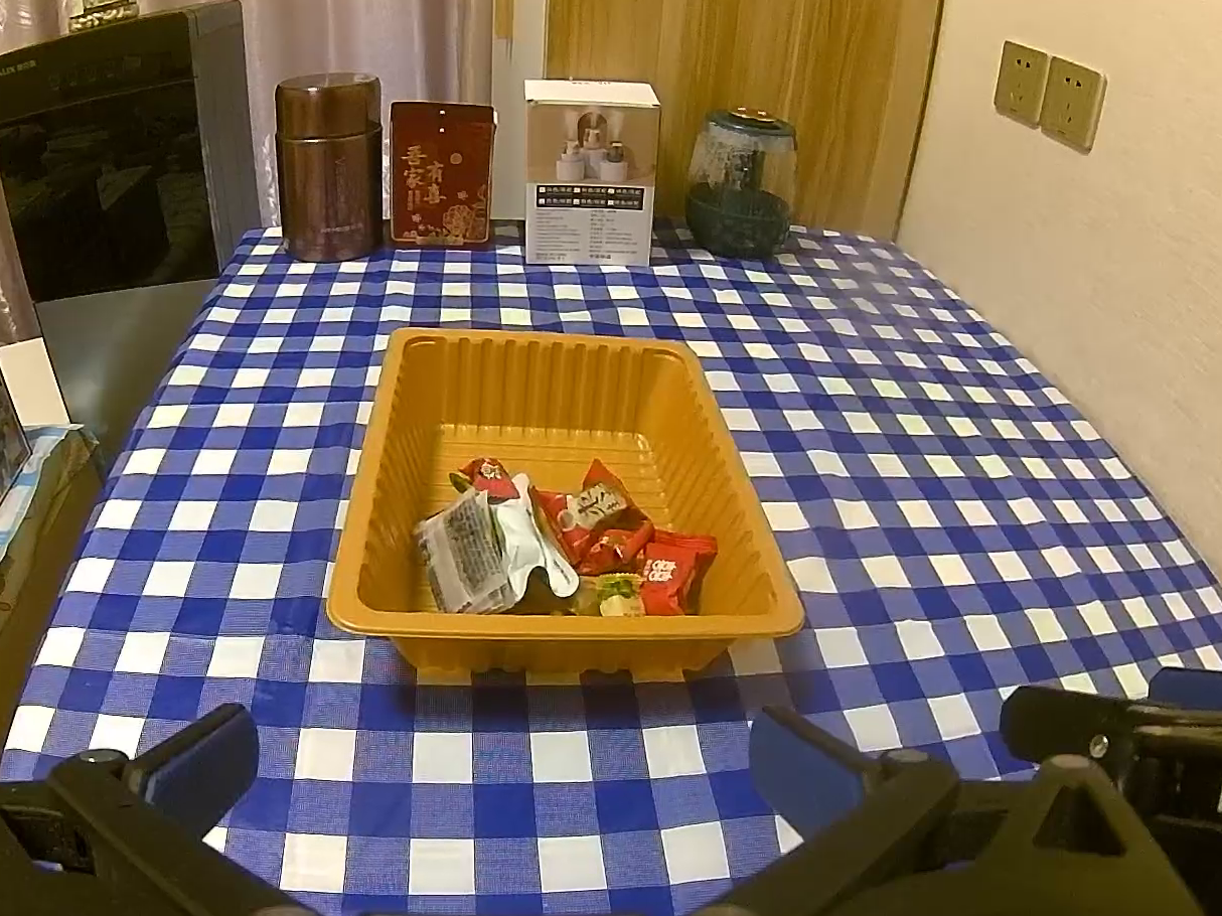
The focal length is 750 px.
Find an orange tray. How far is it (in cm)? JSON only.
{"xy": [550, 402], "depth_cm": 53.1}
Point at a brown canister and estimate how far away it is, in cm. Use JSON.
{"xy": [331, 166], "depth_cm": 69.3}
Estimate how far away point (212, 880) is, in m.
0.065
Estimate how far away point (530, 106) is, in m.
0.649
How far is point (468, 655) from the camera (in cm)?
36.3
